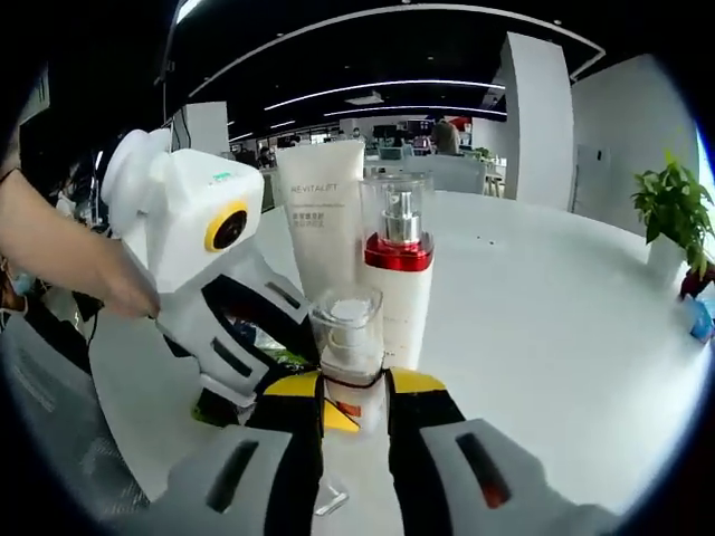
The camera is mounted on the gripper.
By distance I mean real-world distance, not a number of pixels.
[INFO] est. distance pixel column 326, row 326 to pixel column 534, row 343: 0.237m
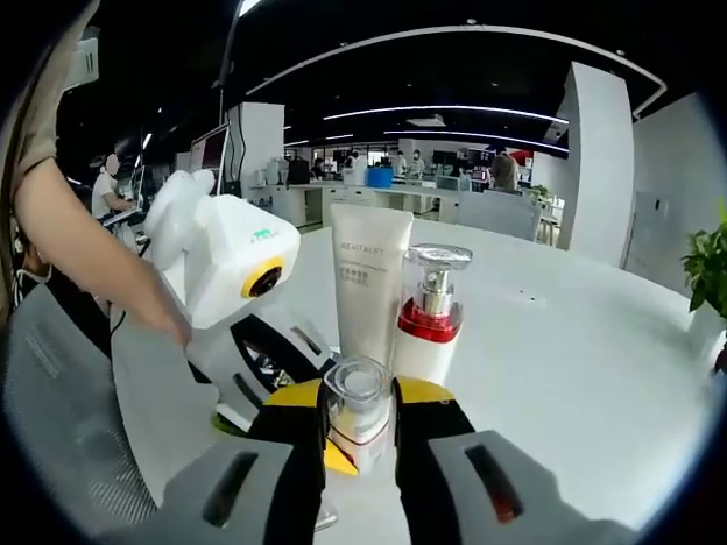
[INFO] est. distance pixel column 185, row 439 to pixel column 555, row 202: 5.219m
